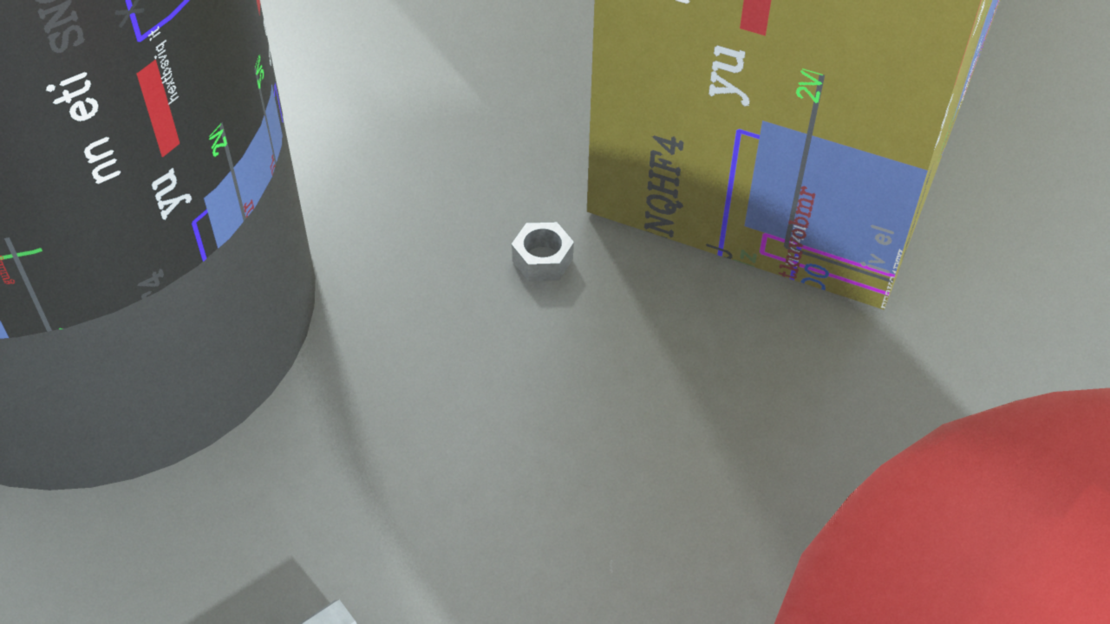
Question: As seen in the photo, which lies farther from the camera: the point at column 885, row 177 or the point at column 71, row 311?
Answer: The point at column 885, row 177.

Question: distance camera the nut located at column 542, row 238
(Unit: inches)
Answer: Approximately 9.9 inches.

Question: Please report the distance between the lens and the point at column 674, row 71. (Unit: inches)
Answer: Approximately 8.8 inches.

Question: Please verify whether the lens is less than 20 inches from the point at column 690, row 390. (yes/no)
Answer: Yes.

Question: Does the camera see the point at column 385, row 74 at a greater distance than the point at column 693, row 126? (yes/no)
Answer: Yes.

